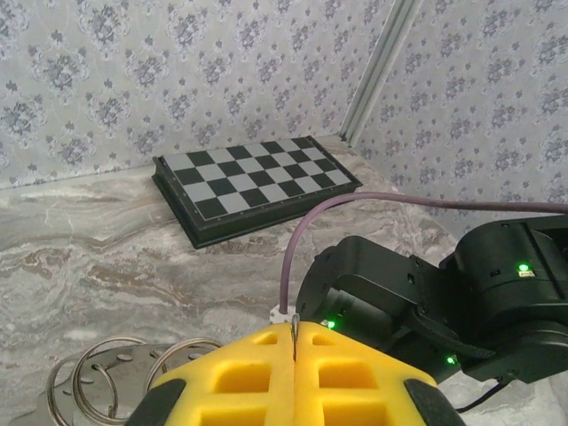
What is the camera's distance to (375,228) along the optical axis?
0.678 metres

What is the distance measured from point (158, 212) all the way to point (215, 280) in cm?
15.2

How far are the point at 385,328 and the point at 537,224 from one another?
114 mm

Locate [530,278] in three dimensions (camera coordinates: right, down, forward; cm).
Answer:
(13.2, 3.5, 18.8)

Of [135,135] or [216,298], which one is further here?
[135,135]

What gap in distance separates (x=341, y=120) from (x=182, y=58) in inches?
19.25

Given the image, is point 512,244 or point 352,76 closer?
point 512,244

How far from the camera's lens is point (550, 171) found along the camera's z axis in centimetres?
64.0

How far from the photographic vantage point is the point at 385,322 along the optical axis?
0.220 m

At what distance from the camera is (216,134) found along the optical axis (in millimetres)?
703

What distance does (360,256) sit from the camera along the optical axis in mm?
217

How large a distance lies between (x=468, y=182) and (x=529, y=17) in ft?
1.047

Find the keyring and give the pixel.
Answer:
(295, 323)

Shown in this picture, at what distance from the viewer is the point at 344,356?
72 millimetres

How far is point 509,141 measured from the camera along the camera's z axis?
68.0 cm

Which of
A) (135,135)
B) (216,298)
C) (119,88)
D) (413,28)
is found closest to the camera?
(216,298)

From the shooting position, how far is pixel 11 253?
43.5cm

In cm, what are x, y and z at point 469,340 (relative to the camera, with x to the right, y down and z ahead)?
(10.9, 7.6, 20.8)
